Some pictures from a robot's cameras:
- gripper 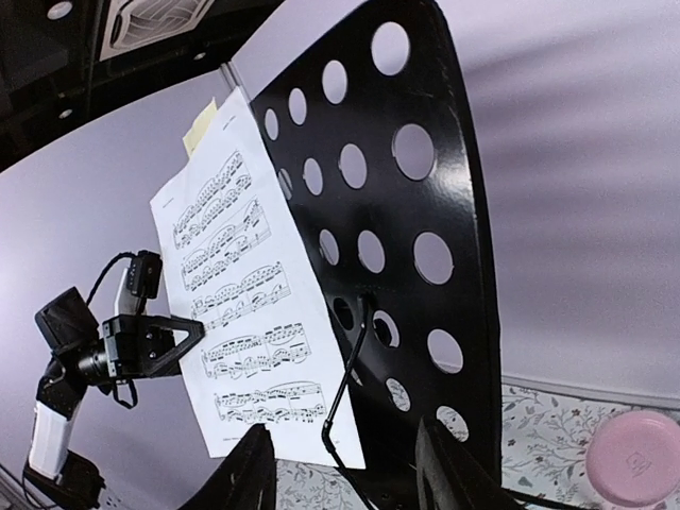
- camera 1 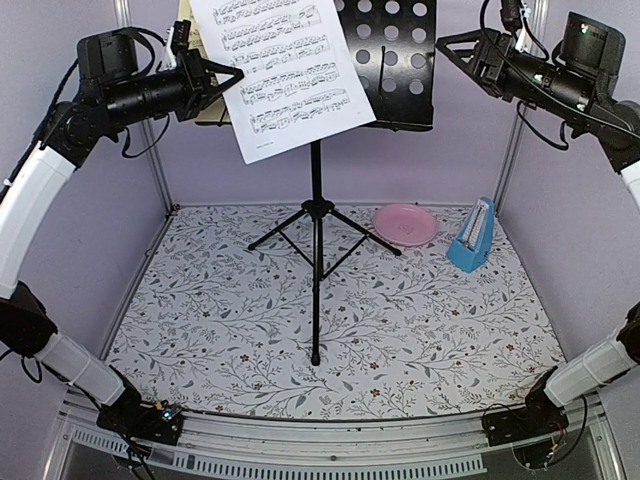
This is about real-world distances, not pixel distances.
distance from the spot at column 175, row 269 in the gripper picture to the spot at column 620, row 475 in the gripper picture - 29.4 in
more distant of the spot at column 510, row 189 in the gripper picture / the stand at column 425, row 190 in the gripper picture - the spot at column 510, row 189 in the gripper picture
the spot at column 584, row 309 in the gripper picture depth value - 21.4 in
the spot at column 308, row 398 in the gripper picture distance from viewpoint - 10.3 in
